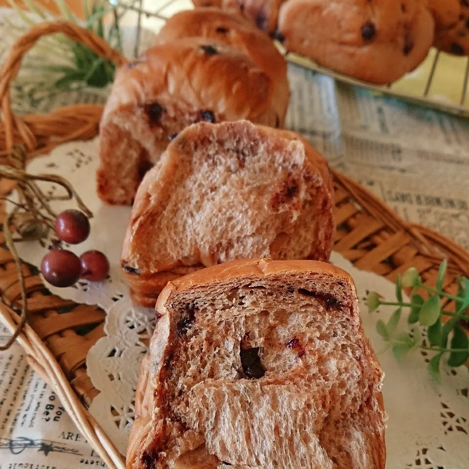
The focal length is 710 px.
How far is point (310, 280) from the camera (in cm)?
24.0
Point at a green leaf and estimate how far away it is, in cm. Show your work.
Location: (441, 274)
Opposite edges: (437, 289), (445, 259)
Size in the image = √((445 - 437)² + (289 - 259)²) = 31 px
Physical size ≈ 1.3 cm
Distance = focal length · physical size / size in the image = 710 · 1.3 / 31 = 29.8 cm
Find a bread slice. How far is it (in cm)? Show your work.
Location: (227, 204)
Opposite edges: (123, 244), (326, 169)
Size in the image = √((326 - 123)² + (244 - 169)²) = 216 px
Physical size ≈ 8.8 cm
Distance = focal length · physical size / size in the image = 710 · 8.8 / 216 = 28.9 cm
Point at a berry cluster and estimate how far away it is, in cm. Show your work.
Location: (70, 261)
Opposite edges: (72, 209), (74, 283)
Size in the image = √((74 - 72)² + (283 - 209)²) = 74 px
Physical size ≈ 3.1 cm
Distance = focal length · physical size / size in the image = 710 · 3.1 / 74 = 29.7 cm
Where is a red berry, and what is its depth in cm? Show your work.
Location: (61, 267)
Opposite edges: (42, 261), (79, 274)
Size in the image = √((79 - 42)² + (274 - 261)²) = 39 px
Physical size ≈ 1.6 cm
Distance = focal length · physical size / size in the image = 710 · 1.6 / 39 = 29.1 cm
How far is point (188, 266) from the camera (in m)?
0.293
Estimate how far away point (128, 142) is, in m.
0.339
